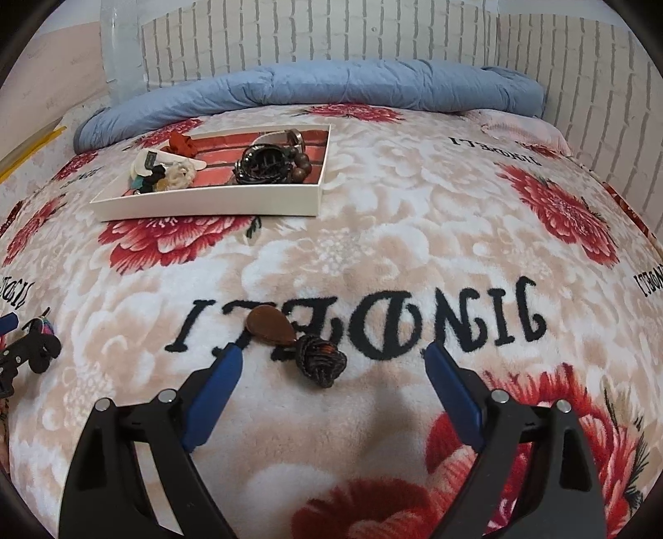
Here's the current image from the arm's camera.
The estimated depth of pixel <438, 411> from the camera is 11.4 cm.
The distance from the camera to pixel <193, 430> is 6.2 cm.
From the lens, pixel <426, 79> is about 61.4 cm away.
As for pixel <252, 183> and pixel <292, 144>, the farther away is pixel <292, 144>.
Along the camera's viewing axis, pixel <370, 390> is 12.7 cm out.
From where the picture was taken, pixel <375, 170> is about 31.1 cm away.
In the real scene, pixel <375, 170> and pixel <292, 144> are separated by 12.9 cm, point to point.
